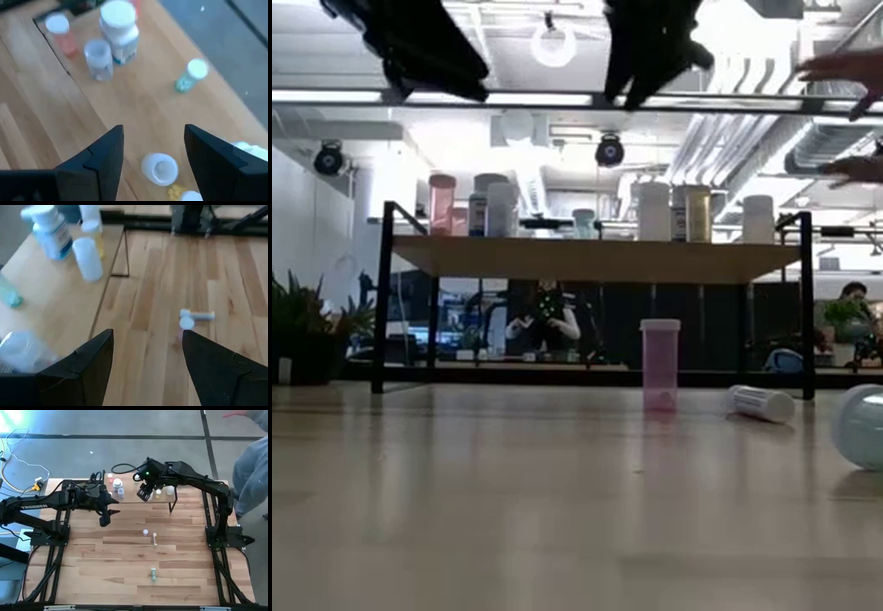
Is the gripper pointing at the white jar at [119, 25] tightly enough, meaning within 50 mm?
No
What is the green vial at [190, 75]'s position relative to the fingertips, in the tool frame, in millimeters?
52 mm right, 6 mm up, 125 mm forward
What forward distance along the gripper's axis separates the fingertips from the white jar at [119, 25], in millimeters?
Around 123 mm
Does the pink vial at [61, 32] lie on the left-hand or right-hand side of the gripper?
Left
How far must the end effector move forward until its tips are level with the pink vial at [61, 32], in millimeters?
Around 138 mm
